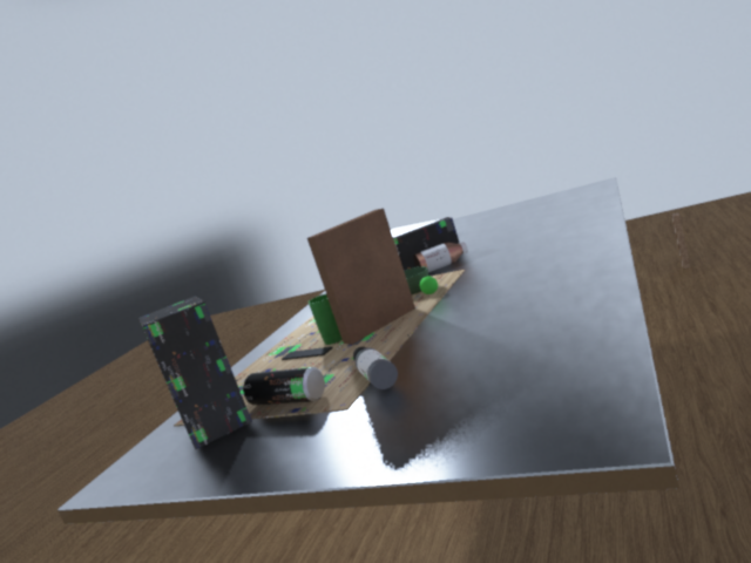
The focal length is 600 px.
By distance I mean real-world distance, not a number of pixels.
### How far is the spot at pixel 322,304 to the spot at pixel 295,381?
273mm.

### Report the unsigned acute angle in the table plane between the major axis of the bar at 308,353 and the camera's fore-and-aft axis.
58°.

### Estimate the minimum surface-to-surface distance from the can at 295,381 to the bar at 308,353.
150mm.

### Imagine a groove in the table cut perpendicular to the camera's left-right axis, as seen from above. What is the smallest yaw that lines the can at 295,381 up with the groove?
57°.

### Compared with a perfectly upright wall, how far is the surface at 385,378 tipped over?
0°.

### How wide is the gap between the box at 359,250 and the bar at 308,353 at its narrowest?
22mm.

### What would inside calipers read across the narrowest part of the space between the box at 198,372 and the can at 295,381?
8mm.

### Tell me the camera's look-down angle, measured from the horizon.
12°.

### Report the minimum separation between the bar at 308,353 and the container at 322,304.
21mm.

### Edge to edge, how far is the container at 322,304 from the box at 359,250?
19mm.

